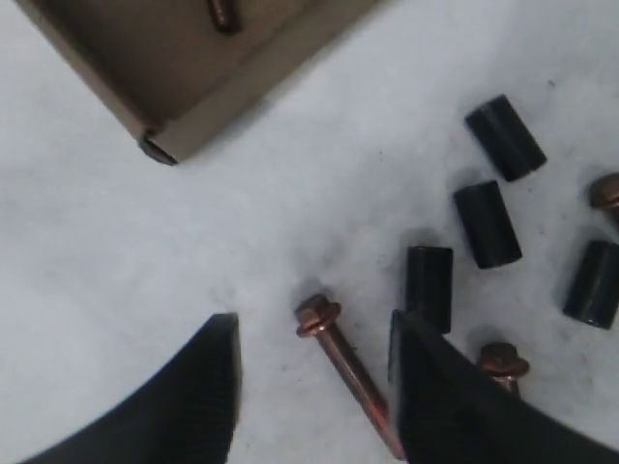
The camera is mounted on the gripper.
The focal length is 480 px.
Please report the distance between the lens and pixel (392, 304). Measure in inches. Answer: ~8.1 inches
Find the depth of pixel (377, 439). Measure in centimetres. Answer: ~20.2 centimetres
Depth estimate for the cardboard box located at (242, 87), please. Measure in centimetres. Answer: ~18.8 centimetres
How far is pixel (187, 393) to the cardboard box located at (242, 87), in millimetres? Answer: ~135 millimetres
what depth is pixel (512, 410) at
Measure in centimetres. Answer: ~7.4 centimetres
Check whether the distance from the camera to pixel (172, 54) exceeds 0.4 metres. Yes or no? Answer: no
